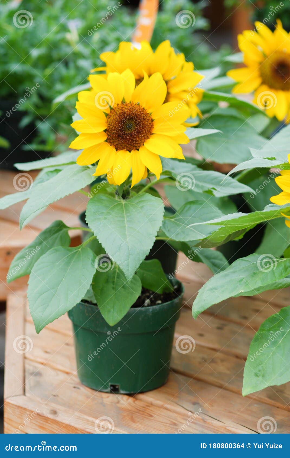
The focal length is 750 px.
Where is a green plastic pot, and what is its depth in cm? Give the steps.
Position in the image: (125, 347)
Opposite edges: (76, 362), (173, 331)
Span in the image = sqrt((173 - 76)^2 + (362 - 331)^2) = 102 px
True span: about 13.8 cm
Distance = focal length * true span / span in the image = 750 * 13.8 / 102 = 101.5 cm
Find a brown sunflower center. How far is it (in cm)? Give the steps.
Position in the image: (128, 126)
Opposite edges: (116, 149), (141, 106)
Span in the image = sqrt((141 - 116)^2 + (149 - 106)^2) = 50 px
True span: about 6.2 cm
Distance = focal length * true span / span in the image = 750 * 6.2 / 50 = 93.0 cm
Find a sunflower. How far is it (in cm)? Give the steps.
Position in the image: (128, 126)
Opposite edges: (73, 122), (183, 132)
Span in the image = sqrt((183 - 73)^2 + (132 - 122)^2) = 110 px
True span: about 13.9 cm
Distance = focal length * true span / span in the image = 750 * 13.9 / 110 = 94.8 cm
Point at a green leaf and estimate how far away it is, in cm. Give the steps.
Position in the image: (201, 178)
Opposite edges: (162, 167), (252, 190)
Span in the image = sqrt((252 - 162)^2 + (190 - 167)^2) = 93 px
True span: about 12.5 cm
Distance = focal length * true span / span in the image = 750 * 12.5 / 93 = 100.8 cm
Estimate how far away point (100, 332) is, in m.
1.005
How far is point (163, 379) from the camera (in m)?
1.065
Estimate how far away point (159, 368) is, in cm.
104.6
